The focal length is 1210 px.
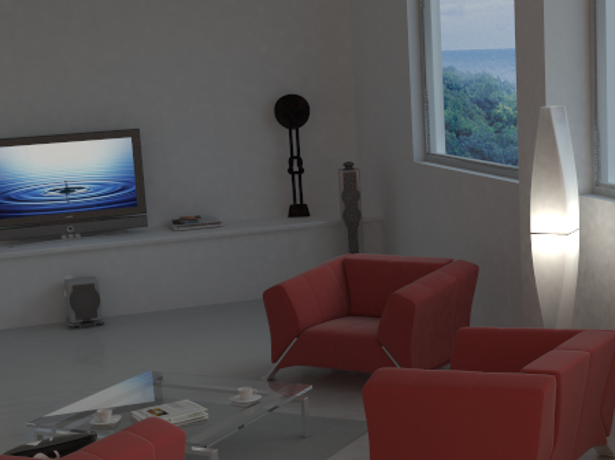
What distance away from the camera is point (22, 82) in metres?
10.7

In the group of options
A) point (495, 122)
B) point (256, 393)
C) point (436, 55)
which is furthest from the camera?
point (436, 55)

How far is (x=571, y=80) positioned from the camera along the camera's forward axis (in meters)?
7.41

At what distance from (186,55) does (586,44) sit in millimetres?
4608

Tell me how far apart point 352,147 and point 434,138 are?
5.54ft

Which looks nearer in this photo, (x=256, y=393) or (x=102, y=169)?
(x=256, y=393)

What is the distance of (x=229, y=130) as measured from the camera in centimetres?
1125

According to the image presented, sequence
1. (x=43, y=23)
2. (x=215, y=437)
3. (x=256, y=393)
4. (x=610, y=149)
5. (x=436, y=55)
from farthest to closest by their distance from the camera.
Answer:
1. (x=43, y=23)
2. (x=436, y=55)
3. (x=610, y=149)
4. (x=256, y=393)
5. (x=215, y=437)

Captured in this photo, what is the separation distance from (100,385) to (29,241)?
278 cm

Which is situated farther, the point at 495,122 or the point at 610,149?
the point at 495,122

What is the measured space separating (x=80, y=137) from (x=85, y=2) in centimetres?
119

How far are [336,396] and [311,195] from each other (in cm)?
409

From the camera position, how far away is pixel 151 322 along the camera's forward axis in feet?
33.5

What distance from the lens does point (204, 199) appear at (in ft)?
36.9

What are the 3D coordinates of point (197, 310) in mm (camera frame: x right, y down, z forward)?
(-953, 699, 10582)

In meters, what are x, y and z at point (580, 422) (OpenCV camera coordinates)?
(1.29, 0.91, 5.70)

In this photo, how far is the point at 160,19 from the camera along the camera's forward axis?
10946 millimetres

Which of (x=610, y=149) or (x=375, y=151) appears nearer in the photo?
(x=610, y=149)

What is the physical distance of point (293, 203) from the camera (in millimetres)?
11294

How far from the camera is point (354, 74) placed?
452 inches

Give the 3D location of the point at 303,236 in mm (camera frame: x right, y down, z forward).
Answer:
(-36, 58, 10945)

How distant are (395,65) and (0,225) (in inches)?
144

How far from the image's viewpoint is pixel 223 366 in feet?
28.3
